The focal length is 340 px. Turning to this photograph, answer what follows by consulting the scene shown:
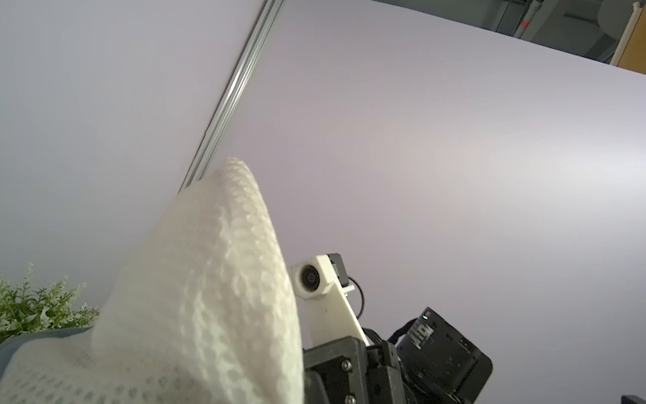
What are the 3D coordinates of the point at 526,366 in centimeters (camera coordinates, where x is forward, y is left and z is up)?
(62.5, -34.3, -26.1)

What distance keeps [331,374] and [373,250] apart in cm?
45.1

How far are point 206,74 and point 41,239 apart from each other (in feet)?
1.329

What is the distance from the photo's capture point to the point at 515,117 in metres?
0.658

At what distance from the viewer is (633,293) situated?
0.608m

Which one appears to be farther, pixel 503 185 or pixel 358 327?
pixel 503 185

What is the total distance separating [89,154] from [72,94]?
0.098 m

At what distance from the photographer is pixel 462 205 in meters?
0.661

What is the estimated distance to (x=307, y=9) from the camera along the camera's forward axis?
0.735 m

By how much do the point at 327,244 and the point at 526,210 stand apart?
0.362 metres

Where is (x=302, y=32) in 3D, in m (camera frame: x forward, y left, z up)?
(0.734, 0.047, 0.350)

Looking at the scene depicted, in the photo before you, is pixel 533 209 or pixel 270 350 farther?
pixel 533 209

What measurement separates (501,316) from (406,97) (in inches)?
16.24

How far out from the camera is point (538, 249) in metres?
0.636

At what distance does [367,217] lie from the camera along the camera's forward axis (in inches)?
27.08

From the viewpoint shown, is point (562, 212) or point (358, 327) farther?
point (562, 212)

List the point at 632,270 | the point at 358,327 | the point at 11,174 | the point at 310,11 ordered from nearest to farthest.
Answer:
the point at 358,327
the point at 11,174
the point at 632,270
the point at 310,11

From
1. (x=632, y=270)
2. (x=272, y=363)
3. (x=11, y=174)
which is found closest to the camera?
(x=272, y=363)

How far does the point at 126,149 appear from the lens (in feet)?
1.868

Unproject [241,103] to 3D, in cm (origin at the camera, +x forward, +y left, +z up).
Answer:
(74.9, 19.0, 20.9)

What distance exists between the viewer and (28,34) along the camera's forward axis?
37.2cm

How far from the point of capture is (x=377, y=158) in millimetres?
692

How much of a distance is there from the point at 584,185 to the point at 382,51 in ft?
1.399
